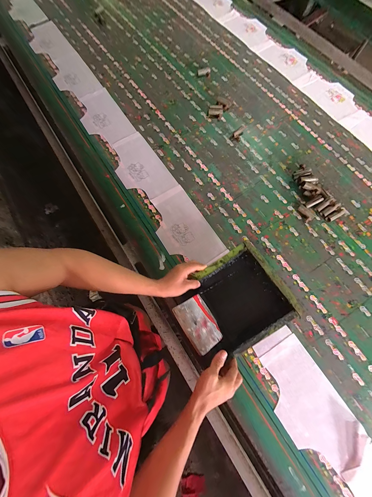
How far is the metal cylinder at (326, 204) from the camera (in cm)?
67.4
